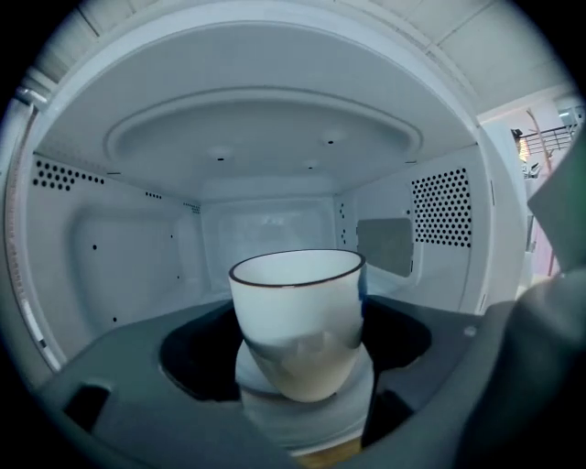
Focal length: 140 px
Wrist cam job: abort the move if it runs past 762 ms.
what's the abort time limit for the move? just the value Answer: 762 ms
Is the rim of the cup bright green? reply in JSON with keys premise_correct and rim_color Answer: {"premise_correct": false, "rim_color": "dark brown"}
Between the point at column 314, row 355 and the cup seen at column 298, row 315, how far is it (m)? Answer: 0.028
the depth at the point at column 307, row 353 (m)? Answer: 0.054
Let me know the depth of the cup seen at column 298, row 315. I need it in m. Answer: 0.051
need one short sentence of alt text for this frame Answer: A white cup with a dark rim is held by a gripper in front of a microwave's pale interior.
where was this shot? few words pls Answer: Inside an open microwave
